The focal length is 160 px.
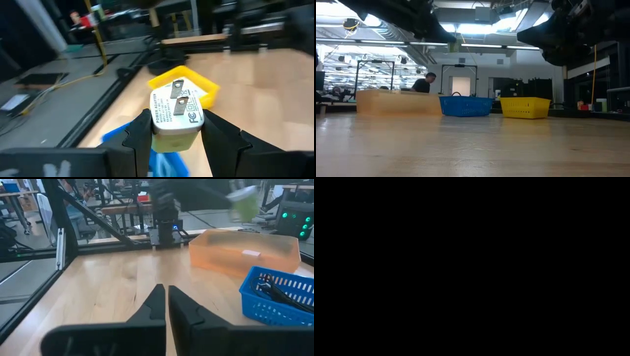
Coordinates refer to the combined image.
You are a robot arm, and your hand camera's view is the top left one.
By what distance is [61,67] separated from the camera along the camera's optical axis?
377.0 centimetres

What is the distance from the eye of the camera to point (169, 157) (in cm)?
27.2

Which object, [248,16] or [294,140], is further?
[248,16]

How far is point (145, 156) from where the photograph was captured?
0.076 metres

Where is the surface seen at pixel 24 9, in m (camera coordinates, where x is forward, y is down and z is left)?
(3.893, -1.999, 3.322)

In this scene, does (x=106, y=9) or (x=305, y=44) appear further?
(x=106, y=9)

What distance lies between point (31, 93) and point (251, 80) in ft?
12.083

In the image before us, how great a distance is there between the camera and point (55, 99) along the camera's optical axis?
2550 millimetres

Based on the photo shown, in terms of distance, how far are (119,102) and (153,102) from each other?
0.408 m

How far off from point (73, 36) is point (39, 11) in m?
0.964

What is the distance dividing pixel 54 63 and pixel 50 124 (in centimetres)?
280.2

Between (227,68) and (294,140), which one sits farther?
(227,68)

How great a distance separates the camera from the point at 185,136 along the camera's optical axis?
9.8 centimetres

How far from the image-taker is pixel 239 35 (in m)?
0.518

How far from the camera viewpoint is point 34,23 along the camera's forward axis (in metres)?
4.081

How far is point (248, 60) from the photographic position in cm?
49.4

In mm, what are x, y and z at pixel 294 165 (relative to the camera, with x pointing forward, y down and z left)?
(37, 18, -32)
